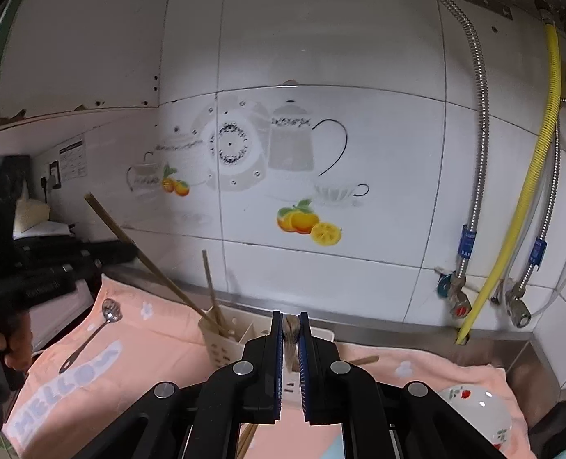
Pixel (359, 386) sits 6.3cm from the camera.
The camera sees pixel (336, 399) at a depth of 6.3cm.
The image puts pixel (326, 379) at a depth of 7.2cm.
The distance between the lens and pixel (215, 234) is 43.1cm.
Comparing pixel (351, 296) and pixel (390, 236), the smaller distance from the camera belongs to pixel (390, 236).
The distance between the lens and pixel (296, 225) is 38.1cm.
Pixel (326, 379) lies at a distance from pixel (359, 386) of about 1.3cm.
